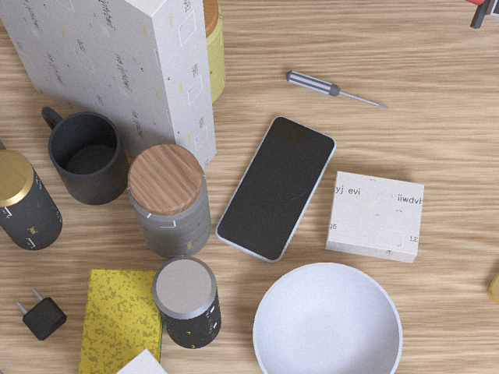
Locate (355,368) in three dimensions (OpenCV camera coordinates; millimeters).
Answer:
(99, 169, 824)

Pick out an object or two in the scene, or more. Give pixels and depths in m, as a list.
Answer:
- jar (170, 200): 0.742 m
- mug (87, 154): 0.904 m

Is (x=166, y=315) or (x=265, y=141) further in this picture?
(x=265, y=141)

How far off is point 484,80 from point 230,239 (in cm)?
32.2

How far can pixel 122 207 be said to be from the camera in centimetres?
88.8

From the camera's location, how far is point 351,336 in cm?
83.6

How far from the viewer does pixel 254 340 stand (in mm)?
795

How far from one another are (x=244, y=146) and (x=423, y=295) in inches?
9.21

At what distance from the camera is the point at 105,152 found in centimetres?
90.5

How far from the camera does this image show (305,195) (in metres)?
0.884

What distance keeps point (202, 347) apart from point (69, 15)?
33.2 cm

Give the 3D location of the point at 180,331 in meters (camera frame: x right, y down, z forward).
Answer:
(-0.059, 0.124, 0.762)

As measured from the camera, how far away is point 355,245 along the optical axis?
843 millimetres

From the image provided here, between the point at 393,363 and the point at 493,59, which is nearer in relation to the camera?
the point at 393,363

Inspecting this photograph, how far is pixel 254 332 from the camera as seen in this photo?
0.798 metres

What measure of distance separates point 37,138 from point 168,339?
252mm

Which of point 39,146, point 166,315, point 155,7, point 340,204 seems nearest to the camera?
point 155,7

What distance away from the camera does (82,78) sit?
0.798 metres
